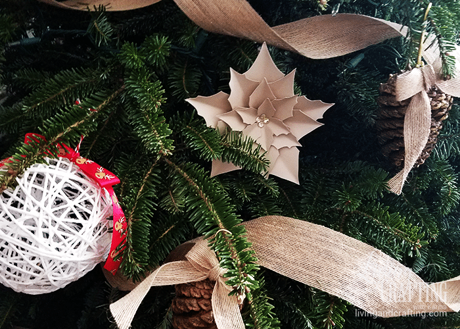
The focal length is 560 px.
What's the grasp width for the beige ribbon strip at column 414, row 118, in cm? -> I'd estimate 2.4 cm.
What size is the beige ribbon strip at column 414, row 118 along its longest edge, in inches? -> Probably 4.7 in.
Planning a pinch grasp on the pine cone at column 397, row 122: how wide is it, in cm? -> Probably around 7.8 cm.
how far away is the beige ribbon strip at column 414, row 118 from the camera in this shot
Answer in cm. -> About 53.1 cm from the camera.
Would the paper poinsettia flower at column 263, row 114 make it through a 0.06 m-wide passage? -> No.
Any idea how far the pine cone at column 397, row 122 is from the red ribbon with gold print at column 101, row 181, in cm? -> I get 29.0 cm.
